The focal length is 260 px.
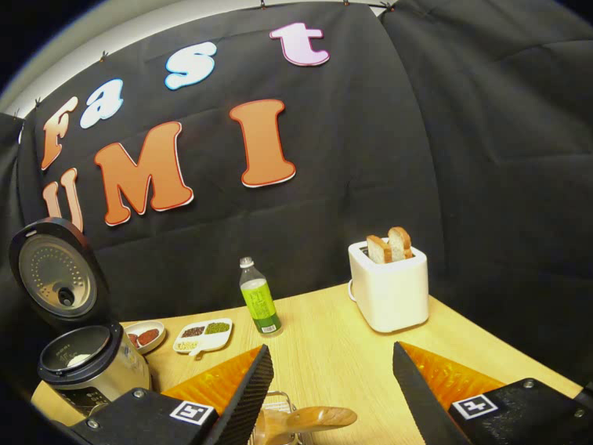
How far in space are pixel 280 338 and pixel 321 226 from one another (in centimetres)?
41.6

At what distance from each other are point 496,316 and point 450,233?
14.75 inches

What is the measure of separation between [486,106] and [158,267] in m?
1.203

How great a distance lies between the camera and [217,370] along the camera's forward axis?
0.353 feet

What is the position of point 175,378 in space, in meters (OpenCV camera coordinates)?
(-0.277, 0.369, 0.395)

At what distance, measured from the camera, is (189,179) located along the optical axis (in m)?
0.741

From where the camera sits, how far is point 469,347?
0.981 ft

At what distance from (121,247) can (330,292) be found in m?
0.756

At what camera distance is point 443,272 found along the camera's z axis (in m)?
0.812

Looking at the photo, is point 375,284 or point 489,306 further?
point 489,306

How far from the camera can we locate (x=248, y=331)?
582mm

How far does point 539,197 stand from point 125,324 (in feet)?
4.770

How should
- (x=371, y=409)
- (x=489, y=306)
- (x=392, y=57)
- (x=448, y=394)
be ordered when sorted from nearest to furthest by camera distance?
(x=448, y=394) < (x=371, y=409) < (x=489, y=306) < (x=392, y=57)

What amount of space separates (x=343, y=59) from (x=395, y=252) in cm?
80.0

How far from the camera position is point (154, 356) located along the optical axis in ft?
1.631

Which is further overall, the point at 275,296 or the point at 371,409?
the point at 275,296

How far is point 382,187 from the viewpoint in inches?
30.87

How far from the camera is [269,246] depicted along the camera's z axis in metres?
0.792

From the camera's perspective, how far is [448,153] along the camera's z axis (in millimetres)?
697

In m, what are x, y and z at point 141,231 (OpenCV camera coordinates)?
(-0.539, 0.026, 0.745)

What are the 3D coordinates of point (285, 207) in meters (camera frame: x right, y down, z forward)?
(-0.035, -0.054, 0.781)

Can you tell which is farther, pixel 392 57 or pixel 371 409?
pixel 392 57

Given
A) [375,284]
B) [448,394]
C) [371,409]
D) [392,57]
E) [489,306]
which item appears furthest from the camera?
[392,57]
